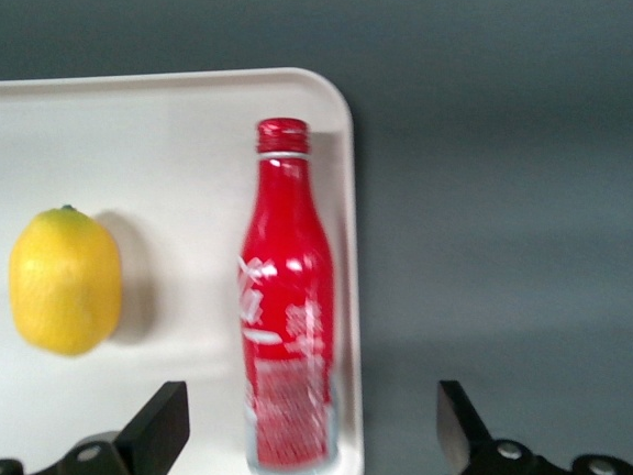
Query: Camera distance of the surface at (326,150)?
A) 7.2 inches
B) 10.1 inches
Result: B
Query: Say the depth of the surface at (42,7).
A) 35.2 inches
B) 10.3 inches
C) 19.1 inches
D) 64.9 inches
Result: B
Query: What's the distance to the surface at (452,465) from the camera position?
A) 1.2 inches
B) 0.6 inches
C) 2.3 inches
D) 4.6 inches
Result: D
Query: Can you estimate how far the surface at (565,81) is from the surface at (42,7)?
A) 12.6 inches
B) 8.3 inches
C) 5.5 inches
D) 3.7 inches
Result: A
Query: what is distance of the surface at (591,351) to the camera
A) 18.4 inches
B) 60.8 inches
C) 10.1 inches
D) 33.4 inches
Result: C
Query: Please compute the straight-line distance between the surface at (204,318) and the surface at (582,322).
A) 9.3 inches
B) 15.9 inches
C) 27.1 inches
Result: A
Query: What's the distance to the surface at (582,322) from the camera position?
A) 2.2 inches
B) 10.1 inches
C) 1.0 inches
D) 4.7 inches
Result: B
